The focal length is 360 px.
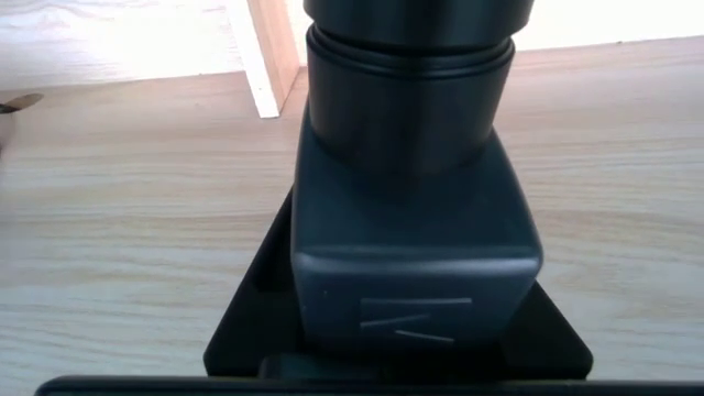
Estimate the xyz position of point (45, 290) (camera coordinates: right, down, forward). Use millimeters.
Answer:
(-186, 56, 218)

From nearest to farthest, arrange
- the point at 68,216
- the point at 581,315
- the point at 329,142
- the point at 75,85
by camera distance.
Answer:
1. the point at 329,142
2. the point at 581,315
3. the point at 68,216
4. the point at 75,85

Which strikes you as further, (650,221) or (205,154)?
(205,154)

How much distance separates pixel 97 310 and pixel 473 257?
0.225 m

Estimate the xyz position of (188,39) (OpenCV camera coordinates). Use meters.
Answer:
(-0.176, -0.175, 0.389)

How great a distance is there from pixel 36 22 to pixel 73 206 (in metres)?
0.279

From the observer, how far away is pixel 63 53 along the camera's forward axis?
0.423 m

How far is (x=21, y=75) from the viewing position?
1.469 feet

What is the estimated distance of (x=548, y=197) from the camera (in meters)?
0.208

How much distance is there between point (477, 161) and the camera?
66mm

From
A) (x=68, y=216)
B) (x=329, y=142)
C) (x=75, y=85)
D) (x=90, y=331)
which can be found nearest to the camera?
(x=329, y=142)

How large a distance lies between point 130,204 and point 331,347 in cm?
25.3

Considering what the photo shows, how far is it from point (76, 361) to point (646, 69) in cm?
42.8

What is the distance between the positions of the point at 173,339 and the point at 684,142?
320 mm

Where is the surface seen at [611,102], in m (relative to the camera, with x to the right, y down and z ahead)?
(0.190, -0.070, 0.260)

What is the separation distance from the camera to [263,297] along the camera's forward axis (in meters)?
0.077

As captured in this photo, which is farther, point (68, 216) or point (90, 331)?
point (68, 216)

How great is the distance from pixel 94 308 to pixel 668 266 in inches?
11.82

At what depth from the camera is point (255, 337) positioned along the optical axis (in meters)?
0.072

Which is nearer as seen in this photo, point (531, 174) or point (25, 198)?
point (531, 174)

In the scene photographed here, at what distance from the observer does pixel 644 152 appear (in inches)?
8.76

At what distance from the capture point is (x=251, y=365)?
6.7 cm

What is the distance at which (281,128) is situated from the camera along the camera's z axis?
30.2 cm
